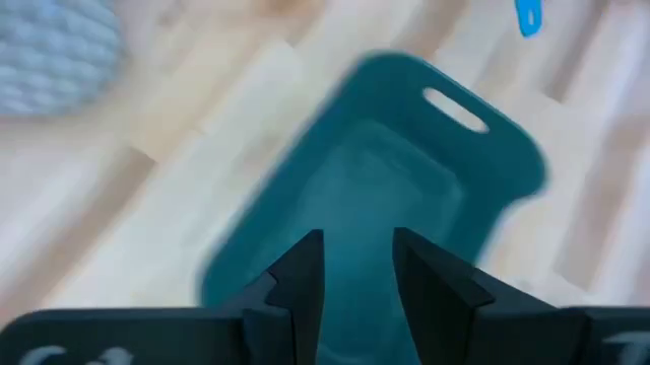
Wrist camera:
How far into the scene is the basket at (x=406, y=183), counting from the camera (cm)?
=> The distance from the camera to the basket at (x=406, y=183) is 28.2 centimeters.
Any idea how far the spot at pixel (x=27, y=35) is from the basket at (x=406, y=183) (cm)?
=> A string stretched from the spot at pixel (x=27, y=35) to the basket at (x=406, y=183) would measure 27.0 centimeters.
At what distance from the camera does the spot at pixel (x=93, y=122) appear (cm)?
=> In this image, the depth of the spot at pixel (x=93, y=122) is roughly 25.6 centimeters.
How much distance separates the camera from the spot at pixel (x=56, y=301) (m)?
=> The spot at pixel (x=56, y=301) sits 0.224 meters from the camera.
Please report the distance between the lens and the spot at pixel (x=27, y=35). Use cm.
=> Relative to the camera, the spot at pixel (x=27, y=35) sits at a depth of 18.6 centimeters.
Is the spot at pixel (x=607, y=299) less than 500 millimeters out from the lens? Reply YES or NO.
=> YES
